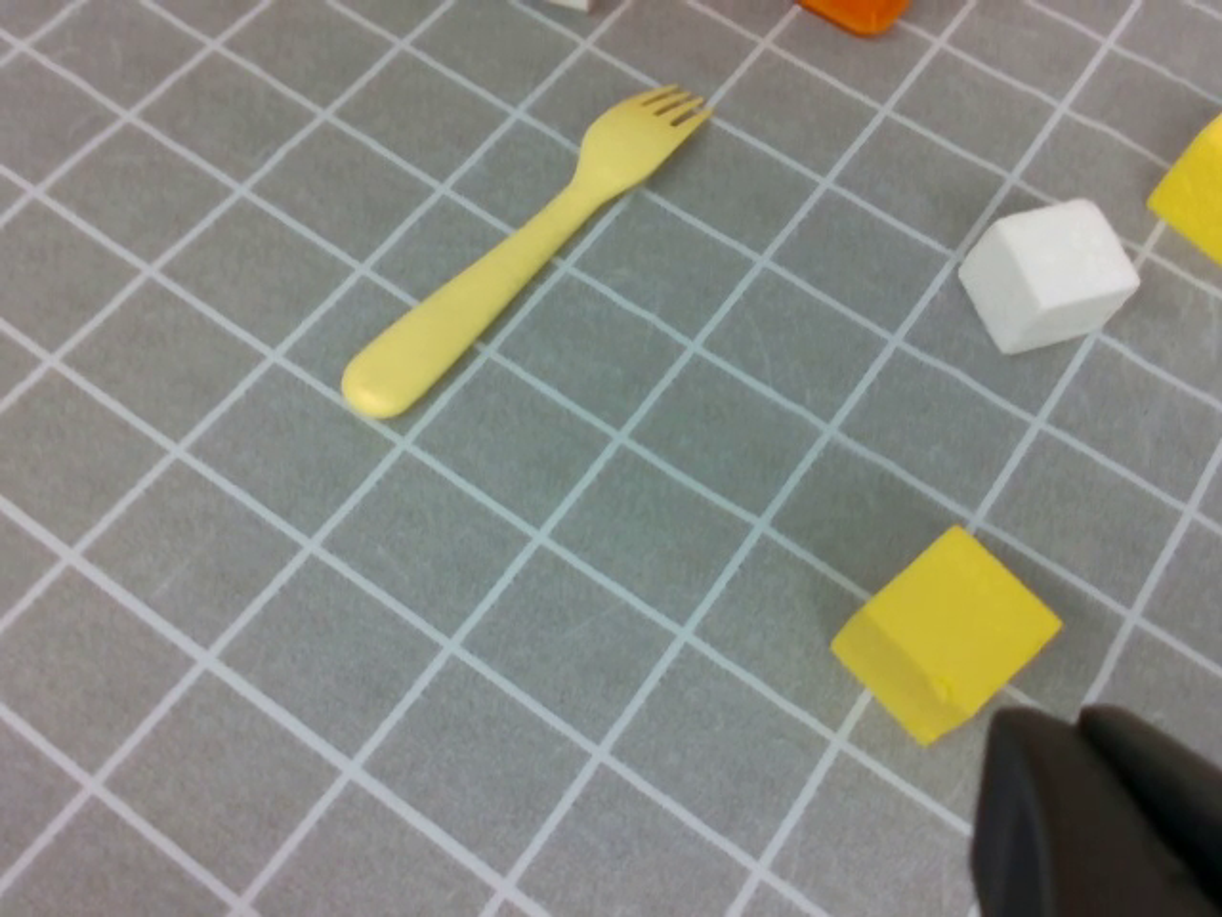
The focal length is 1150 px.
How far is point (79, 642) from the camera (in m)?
0.328
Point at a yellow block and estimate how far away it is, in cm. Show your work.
Location: (951, 629)
Edge pixels: (879, 698), (1008, 573)
Size in the image = √((1008 - 879)² + (698 - 573)²) = 180 px
Physical size ≈ 5.0 cm
Depth = focal length × physical size / size in the image = 1150 × 5.0 / 180 = 31.9 cm
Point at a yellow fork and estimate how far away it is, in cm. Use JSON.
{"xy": [631, 142], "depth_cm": 40.0}
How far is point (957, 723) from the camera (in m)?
0.302
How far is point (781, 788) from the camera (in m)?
0.322
